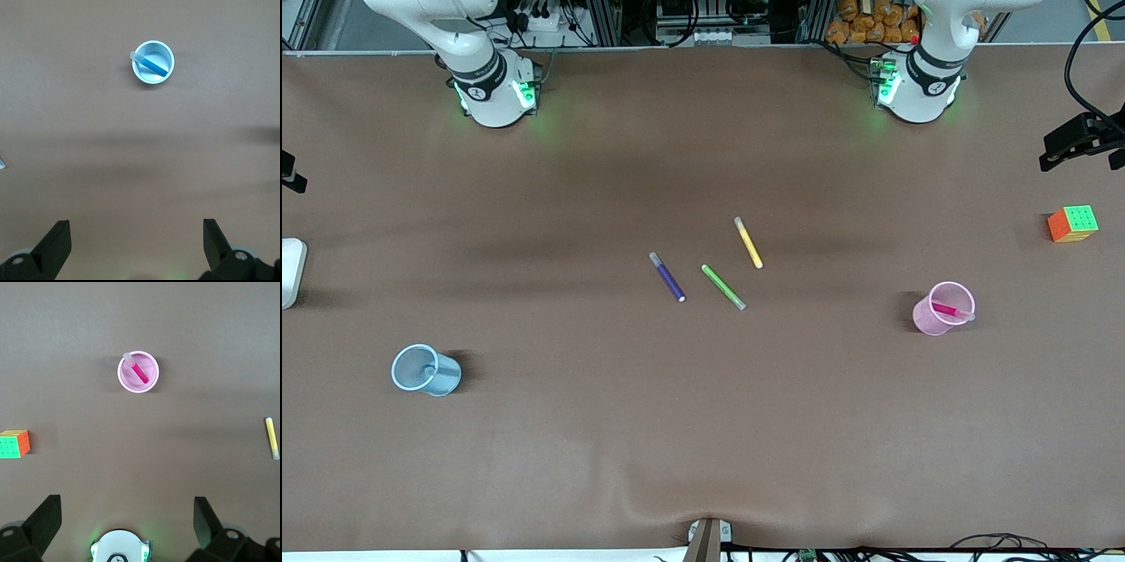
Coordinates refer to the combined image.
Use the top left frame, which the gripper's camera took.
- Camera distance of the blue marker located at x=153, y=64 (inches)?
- approx. 20.4 in
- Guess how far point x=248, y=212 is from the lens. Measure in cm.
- approx. 60.8 cm
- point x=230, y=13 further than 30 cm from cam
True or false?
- true
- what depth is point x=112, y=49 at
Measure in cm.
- approx. 58.1 cm
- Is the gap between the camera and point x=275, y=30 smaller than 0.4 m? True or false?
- false
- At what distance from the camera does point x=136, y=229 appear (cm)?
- approx. 65.6 cm
